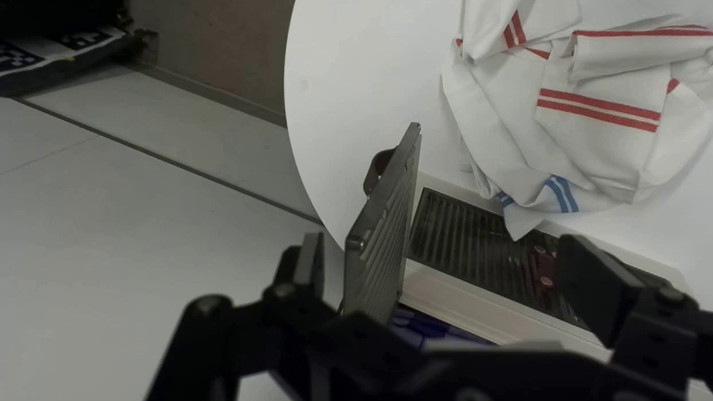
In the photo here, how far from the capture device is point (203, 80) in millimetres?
1619

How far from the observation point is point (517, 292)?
20.54 inches

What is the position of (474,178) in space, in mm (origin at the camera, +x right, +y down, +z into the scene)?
(197, -37, 703)

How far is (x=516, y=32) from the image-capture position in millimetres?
561

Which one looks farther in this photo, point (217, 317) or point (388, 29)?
point (388, 29)

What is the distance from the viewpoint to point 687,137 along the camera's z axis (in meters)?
0.530

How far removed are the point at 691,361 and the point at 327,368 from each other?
0.248 ft

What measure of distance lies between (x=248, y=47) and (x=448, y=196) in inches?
44.26

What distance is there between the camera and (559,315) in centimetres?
50.5

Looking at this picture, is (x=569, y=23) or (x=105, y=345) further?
(x=105, y=345)

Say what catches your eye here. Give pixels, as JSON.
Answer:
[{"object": "door", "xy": [383, 224]}]

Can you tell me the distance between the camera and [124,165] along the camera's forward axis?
1074 millimetres

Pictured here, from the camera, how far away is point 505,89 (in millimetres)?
589

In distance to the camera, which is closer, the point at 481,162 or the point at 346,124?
the point at 481,162

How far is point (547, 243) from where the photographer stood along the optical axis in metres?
0.642

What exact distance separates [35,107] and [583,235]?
55.14 inches

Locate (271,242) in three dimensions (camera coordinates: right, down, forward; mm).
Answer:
(-197, 97, 979)

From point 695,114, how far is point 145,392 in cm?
84.2
